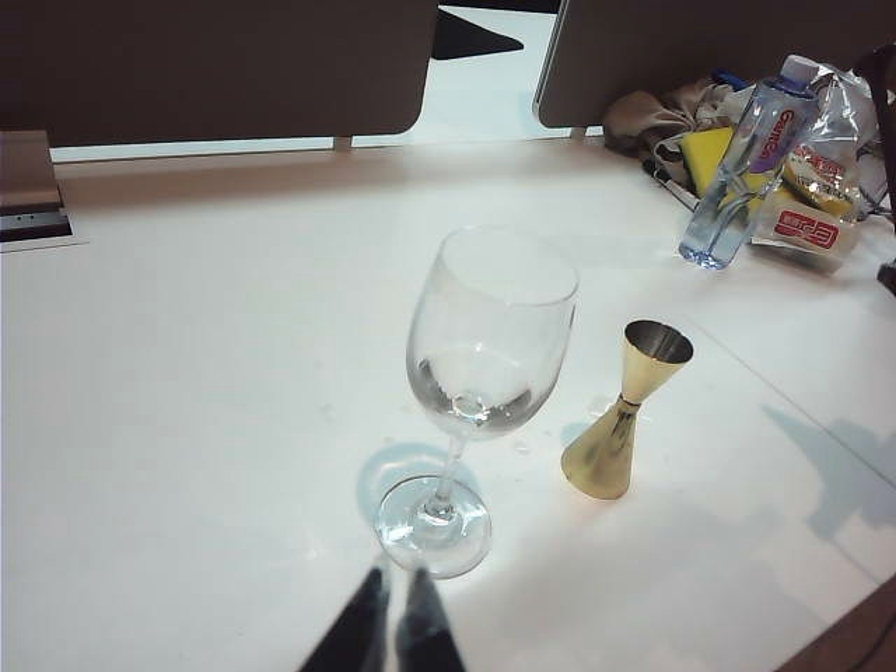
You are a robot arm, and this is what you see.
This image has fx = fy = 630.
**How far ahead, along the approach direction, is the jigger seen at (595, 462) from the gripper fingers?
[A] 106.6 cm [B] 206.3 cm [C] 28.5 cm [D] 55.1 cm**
[C]

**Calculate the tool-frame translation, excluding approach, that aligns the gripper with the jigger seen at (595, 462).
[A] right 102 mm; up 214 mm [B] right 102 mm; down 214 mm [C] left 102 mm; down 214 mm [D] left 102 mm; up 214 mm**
[B]

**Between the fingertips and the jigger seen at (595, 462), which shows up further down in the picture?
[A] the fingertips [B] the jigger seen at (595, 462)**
[A]

